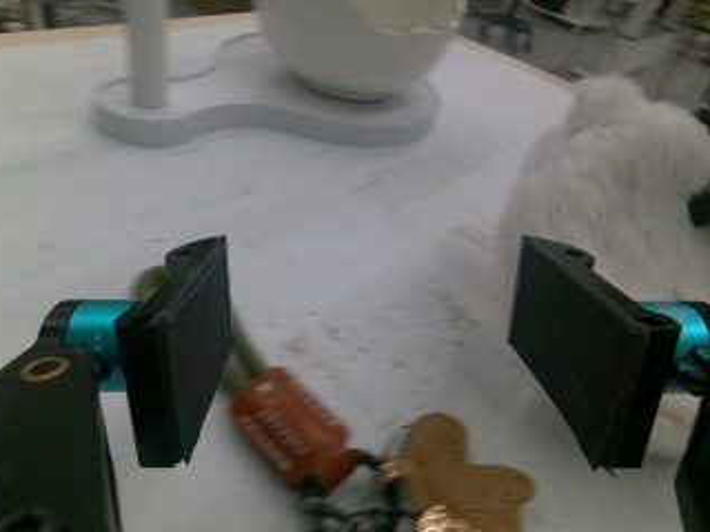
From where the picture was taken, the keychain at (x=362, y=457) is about 139 millimetres away.
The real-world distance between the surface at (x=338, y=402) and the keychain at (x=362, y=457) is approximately 28 millimetres.
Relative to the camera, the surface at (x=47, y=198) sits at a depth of 205 millimetres.
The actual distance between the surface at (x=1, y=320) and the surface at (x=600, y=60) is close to 4004 millimetres.
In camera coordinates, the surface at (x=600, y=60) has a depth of 3417 millimetres.
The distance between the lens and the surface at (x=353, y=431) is 158 millimetres.
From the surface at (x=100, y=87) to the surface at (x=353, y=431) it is 234 millimetres.
